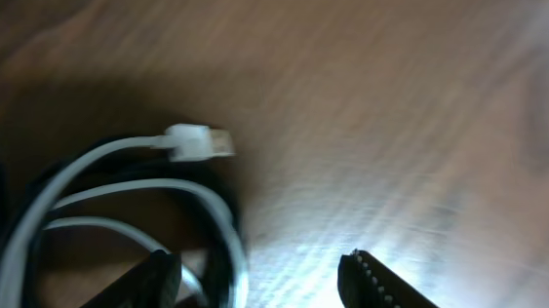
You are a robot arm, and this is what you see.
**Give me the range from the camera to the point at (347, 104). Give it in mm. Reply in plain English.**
151 mm or so.

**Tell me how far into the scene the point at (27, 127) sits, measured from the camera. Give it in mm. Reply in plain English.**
Maybe 123 mm.

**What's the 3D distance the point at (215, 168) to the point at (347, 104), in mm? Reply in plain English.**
It's about 68 mm.

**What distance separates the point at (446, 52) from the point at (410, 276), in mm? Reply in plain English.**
It's about 113 mm.

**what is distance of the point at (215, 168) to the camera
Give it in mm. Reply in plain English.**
138 mm, roughly.

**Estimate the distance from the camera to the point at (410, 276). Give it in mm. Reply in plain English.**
Roughly 158 mm from the viewpoint.

